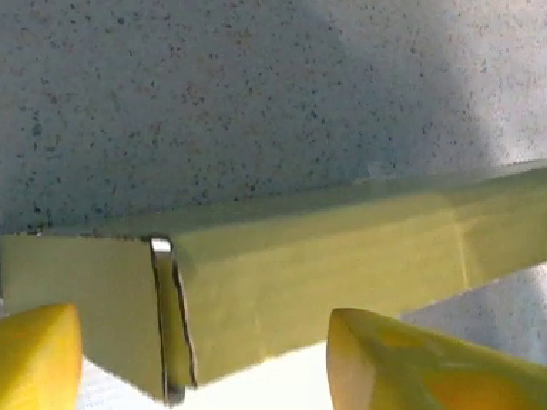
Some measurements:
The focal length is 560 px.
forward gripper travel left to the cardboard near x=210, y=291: 2.3 cm
